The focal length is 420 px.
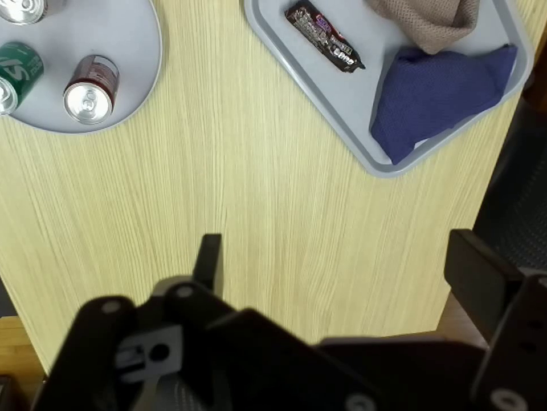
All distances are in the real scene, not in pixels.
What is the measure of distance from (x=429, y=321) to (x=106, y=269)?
0.734m

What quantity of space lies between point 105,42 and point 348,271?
1.990 ft

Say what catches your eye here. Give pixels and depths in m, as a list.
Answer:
- dark wrapped bar (324,36): 0.576 m
- brown cloth (429,23): 0.567 m
- folded blue cloth (438,94): 0.630 m
- grey tray (350,108): 0.659 m

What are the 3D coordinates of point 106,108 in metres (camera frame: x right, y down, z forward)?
(-0.199, -0.116, 0.490)

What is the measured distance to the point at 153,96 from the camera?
1.973 feet

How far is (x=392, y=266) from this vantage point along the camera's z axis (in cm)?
87.6

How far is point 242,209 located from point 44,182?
324 millimetres

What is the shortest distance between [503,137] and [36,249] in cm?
83.4

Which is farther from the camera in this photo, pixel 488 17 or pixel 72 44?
pixel 488 17

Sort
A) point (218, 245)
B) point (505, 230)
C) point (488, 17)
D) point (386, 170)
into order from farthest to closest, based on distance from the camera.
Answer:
point (505, 230), point (386, 170), point (488, 17), point (218, 245)

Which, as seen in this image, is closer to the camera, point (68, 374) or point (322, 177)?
point (68, 374)

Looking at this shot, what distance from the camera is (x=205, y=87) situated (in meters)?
0.605

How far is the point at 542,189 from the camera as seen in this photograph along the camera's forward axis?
1004 mm

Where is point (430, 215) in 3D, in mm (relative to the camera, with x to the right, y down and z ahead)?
(299, 19, 812)

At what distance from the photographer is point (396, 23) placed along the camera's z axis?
0.578 m

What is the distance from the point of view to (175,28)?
1.819 ft

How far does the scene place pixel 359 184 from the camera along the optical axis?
2.443 feet

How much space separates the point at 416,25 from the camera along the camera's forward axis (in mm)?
566
